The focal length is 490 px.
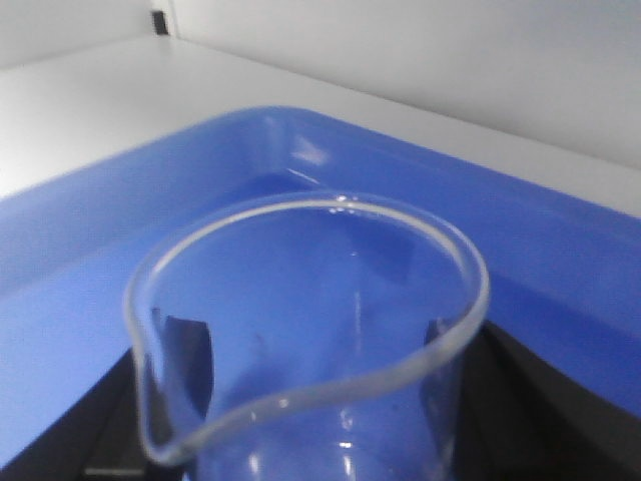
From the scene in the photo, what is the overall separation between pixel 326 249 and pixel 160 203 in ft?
0.28

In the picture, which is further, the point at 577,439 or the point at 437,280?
the point at 437,280

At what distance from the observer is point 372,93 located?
0.37m

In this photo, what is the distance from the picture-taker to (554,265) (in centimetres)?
19.6

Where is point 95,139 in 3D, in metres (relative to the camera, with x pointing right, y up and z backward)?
(-0.155, 0.058, -0.342)

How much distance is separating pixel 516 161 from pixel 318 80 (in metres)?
0.18

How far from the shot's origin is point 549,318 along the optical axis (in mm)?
193

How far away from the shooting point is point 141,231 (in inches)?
9.66

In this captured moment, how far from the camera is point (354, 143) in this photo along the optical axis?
24.4cm

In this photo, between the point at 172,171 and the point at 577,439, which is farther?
the point at 172,171

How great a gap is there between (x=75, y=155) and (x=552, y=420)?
1.067 feet

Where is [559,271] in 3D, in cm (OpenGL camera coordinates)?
(9.4, -1.8, -19.5)

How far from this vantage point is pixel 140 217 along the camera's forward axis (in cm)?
24.4

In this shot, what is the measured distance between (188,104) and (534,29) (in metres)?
0.24

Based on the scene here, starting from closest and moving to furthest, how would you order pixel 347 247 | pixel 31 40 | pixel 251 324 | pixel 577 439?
pixel 577 439 → pixel 251 324 → pixel 347 247 → pixel 31 40

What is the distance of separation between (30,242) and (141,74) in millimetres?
266

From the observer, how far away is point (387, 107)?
1.186 ft

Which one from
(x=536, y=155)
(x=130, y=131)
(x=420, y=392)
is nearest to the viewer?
(x=420, y=392)

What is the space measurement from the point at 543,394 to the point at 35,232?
20.6 cm

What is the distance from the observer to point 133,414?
0.08 m

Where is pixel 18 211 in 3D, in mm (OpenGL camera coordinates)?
(-123, 5, -203)

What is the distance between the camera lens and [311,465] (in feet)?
0.30

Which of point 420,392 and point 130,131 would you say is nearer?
point 420,392
